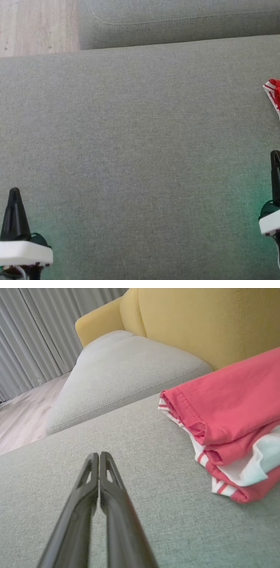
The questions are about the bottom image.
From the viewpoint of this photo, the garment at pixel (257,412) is 0.18m away.
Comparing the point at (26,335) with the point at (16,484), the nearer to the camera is the point at (16,484).
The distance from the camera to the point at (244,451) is 0.17m.
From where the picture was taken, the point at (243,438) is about 0.17m away.
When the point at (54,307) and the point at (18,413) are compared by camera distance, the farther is the point at (54,307).
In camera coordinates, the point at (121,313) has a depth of 2.25m.
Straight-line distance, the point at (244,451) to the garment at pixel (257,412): 0.04m.
